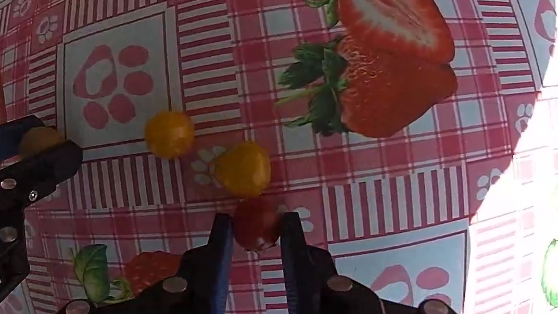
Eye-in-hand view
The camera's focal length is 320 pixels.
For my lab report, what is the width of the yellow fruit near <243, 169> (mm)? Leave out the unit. 21
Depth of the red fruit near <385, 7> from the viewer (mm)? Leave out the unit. 129
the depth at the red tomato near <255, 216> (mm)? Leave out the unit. 115
